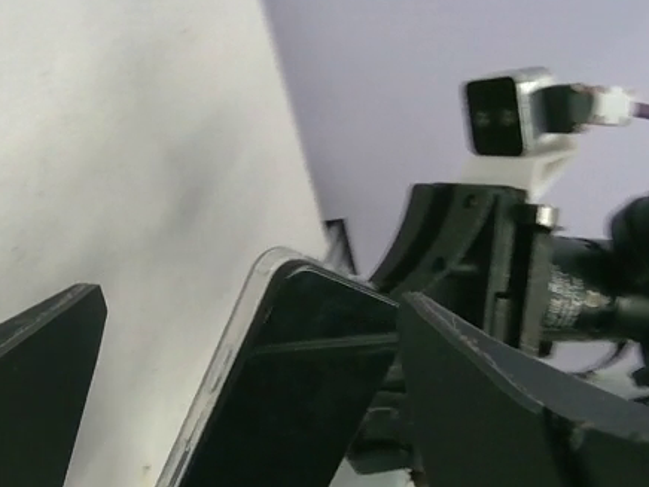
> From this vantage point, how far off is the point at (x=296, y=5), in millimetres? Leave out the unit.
644
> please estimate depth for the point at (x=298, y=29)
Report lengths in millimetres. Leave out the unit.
658
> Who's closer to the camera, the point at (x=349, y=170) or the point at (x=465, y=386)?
point at (x=465, y=386)
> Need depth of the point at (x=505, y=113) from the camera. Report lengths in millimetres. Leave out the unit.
284
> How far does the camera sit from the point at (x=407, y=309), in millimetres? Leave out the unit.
144
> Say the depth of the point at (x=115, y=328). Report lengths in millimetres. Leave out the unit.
338
